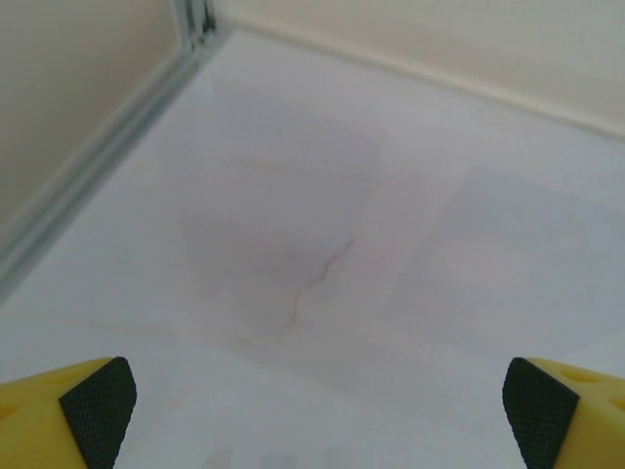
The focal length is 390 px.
Say the depth of pixel [58, 245]. Report lengths in cm. Format: JSON
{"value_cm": 27.6}
For this image, determine the depth of pixel [72, 156]. Report lengths in cm. Format: JSON
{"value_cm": 36.4}
Tell me the distance from the viewpoint to pixel [392, 147]. Report lengths in cm. Format: JSON
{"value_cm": 36.3}
From the camera, how far is pixel [15, 285], in cm? Format: JSON
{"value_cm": 25.8}
Compare pixel [522, 415] with pixel [463, 248]: which one is closer to the camera? Format: JSON
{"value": "pixel [522, 415]"}
How far away from the viewer does pixel [37, 440] sit, in cm? Format: JSON
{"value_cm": 6.4}
Give me the direct distance from pixel [463, 248] to pixel [522, 415]. Report lengths in cm. Format: JSON
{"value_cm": 23.5}
Roughly how far is pixel [72, 156] from pixel [15, 285] in the actual scene, in cm? Format: JSON
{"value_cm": 15.5}
